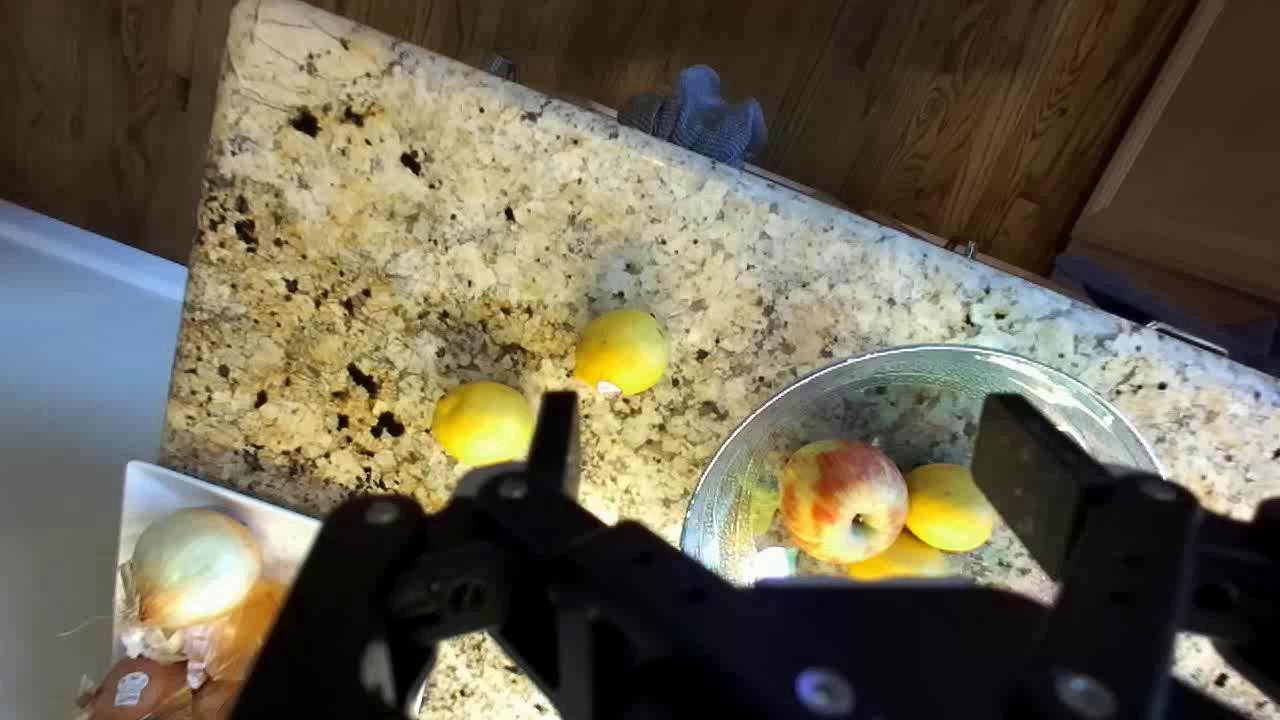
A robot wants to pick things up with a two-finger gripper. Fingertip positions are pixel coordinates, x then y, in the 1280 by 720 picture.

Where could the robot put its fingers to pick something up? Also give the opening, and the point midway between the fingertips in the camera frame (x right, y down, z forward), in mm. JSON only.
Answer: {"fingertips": [[572, 320], [677, 374]], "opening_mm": 82, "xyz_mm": [-13, -11, 508]}

